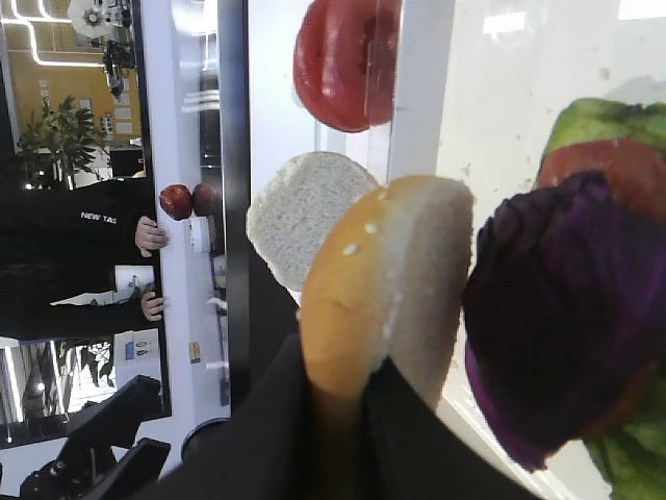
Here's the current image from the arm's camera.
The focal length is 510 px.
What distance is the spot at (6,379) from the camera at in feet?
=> 15.8 ft
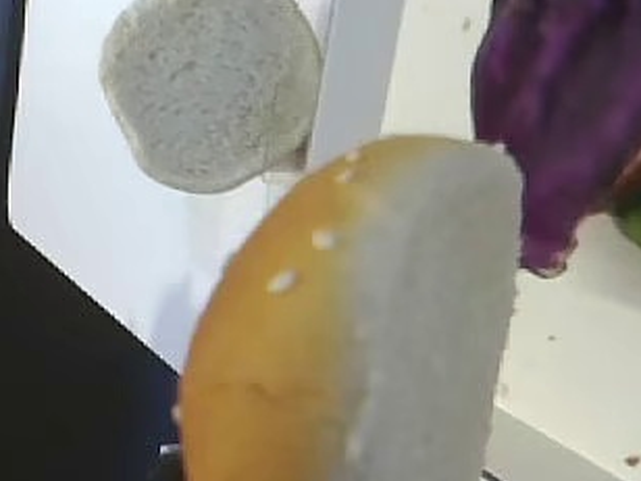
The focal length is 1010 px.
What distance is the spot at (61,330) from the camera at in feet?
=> 2.5 ft
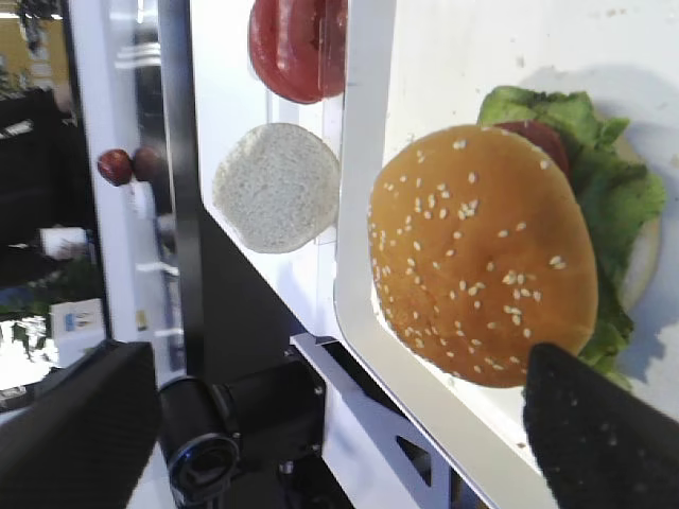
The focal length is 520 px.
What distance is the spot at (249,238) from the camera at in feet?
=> 1.1 ft
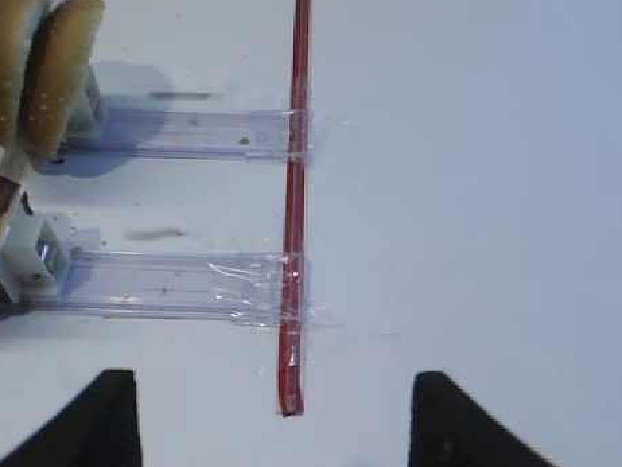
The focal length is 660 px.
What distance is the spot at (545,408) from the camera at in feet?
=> 1.0 ft
